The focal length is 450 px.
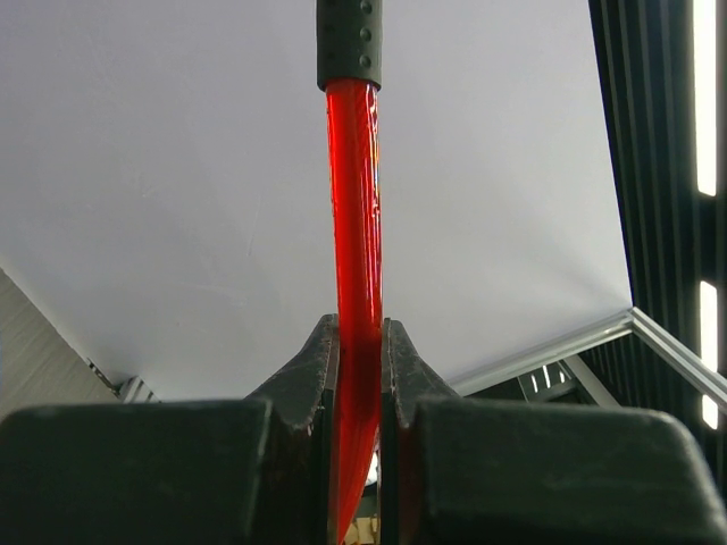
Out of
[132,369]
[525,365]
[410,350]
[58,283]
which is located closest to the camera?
[410,350]

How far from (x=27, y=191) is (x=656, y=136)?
262.5cm

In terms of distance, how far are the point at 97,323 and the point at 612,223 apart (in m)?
0.925

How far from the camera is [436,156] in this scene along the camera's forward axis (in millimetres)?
702

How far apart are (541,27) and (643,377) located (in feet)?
11.891

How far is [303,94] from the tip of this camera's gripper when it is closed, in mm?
566

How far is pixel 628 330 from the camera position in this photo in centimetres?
85.8

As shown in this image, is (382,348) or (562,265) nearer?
(382,348)

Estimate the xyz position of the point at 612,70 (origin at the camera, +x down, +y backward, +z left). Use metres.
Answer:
(-1.140, -2.464, -1.395)

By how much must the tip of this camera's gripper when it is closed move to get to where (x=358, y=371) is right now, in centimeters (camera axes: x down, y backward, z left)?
(0.9, 3.0, -0.1)

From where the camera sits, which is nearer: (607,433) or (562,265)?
(607,433)

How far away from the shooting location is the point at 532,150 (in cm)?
71.7

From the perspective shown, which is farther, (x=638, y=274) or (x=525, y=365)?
(x=638, y=274)

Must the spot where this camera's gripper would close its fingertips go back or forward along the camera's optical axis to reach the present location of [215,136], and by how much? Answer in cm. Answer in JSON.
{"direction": "forward", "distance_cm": 49.8}

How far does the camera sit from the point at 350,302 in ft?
0.387

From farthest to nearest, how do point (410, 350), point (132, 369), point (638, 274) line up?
point (638, 274) > point (132, 369) > point (410, 350)

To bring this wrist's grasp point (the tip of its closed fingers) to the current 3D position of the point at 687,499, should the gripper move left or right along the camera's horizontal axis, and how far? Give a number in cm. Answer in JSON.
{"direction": "right", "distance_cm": 2.5}

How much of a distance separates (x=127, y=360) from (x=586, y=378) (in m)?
4.539

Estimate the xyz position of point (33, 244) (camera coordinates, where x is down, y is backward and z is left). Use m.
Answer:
(-0.046, -0.684, 0.513)

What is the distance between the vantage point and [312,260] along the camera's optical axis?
758 millimetres

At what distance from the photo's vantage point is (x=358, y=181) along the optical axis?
4.33 inches

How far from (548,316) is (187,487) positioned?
3.026ft

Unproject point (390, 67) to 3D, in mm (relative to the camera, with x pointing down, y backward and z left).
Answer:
(-297, -635, -38)

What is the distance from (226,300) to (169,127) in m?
0.293

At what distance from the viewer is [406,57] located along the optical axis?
24.87 inches

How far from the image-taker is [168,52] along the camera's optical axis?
59.2 centimetres

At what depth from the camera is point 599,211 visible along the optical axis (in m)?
0.781
